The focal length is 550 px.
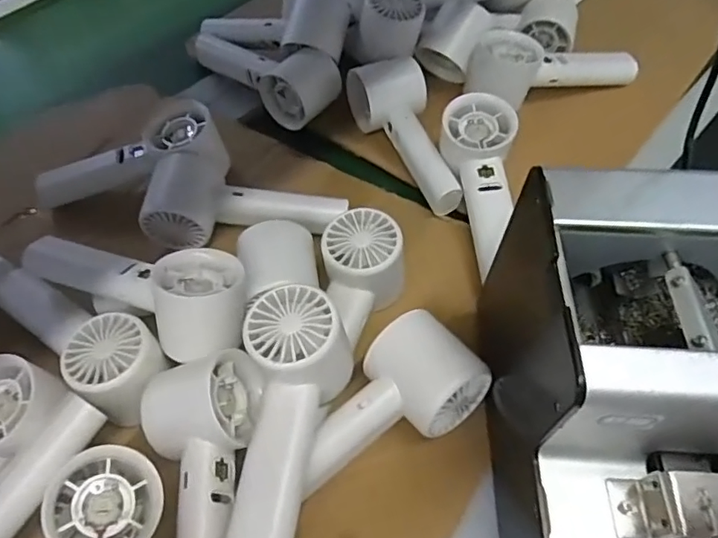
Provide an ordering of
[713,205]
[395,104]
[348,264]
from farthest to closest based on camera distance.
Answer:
[395,104], [348,264], [713,205]

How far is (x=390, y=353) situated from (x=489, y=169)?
182 millimetres

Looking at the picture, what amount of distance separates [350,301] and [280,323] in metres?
0.081

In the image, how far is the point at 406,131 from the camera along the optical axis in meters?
0.469

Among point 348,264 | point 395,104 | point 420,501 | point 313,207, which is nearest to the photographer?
point 420,501

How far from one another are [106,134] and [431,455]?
45.0 cm

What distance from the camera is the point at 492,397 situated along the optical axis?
0.346m

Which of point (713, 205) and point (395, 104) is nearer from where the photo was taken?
point (713, 205)

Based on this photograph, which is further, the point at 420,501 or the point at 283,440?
the point at 420,501

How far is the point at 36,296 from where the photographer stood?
381mm

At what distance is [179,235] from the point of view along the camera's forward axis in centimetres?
42.3

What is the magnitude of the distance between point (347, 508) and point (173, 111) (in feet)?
1.091

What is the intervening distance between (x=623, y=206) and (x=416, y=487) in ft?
0.634

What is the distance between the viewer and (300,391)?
0.301 m

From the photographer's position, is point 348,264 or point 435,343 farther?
point 348,264

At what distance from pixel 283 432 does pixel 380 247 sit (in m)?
0.140

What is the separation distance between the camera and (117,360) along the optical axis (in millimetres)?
325

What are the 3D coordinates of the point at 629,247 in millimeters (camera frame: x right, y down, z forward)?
(133, -11, 283)

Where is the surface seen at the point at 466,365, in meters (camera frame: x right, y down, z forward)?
(0.061, 0.055, 0.323)

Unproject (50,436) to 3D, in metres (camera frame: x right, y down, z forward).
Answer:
(-0.170, 0.092, 0.292)

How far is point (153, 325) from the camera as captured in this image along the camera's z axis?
0.346m

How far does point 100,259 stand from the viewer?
1.180 ft

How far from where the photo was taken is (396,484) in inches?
13.03
